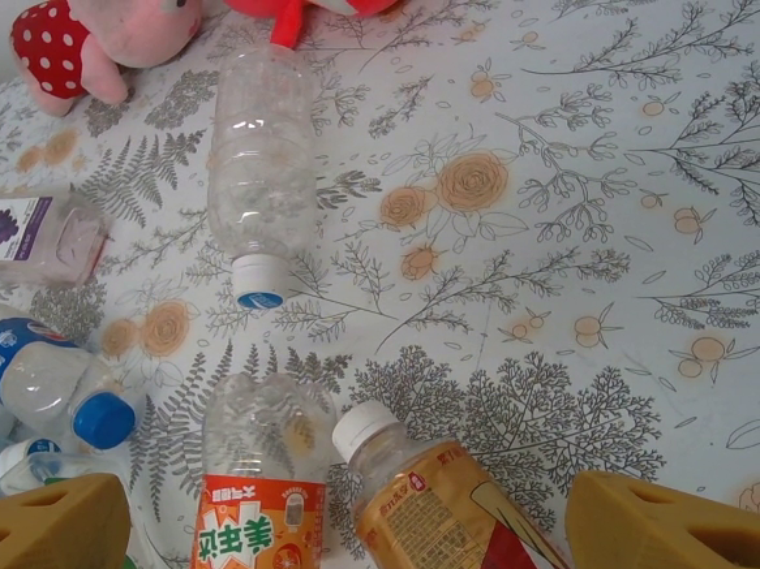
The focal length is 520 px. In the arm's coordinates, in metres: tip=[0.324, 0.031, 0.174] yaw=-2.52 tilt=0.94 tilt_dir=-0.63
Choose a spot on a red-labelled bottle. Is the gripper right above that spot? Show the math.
Red-labelled bottle: at (473, 534)
Spot straight below the gripper: (463, 515)
Gap right in the picture: about 0.003 m
Gap up in the picture: about -0.007 m
Picture right, in the arm's axes = (cos(yaw), sin(yaw)) = (cos(-2.52), sin(-2.52)) = (-0.813, -0.582)
Picture up, in the arm's axes = (-sin(yaw), cos(yaw)) = (0.582, -0.813)
Move = gap right * picture right + gap up * picture up = 0.003 * (-0.813, -0.582) + (-0.007) * (0.582, -0.813) = (-0.007, 0.004) m
Goal = tip + move = (0.324, 0.031) + (-0.007, 0.004) = (0.317, 0.035) m
Distance to move = sqrt((-0.007)^2 + 0.004^2) = 0.008 m
Lined up (within 0.02 m)? 0.008 < 0.02, so yes
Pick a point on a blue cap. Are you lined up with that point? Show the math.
Blue cap: at (261, 300)
Spot straight below the gripper: (463, 515)
Gap right in the picture: about -0.102 m
Gap up in the picture: about 0.111 m
Picture right, in the arm's axes = (cos(yaw), sin(yaw)) = (cos(-2.52), sin(-2.52)) = (-0.813, -0.582)
Picture up, in the arm's axes = (-sin(yaw), cos(yaw)) = (0.582, -0.813)
Move = gap right * picture right + gap up * picture up = -0.102 * (-0.813, -0.582) + 0.111 * (0.582, -0.813) = (0.148, -0.031) m
Goal = tip + move = (0.324, 0.031) + (0.148, -0.031) = (0.472, 0.000) m
Distance to move = sqrt(0.148^2 + (-0.031)^2) = 0.151 m
Lined up (within 0.02 m)? 0.151 >= 0.02, so no
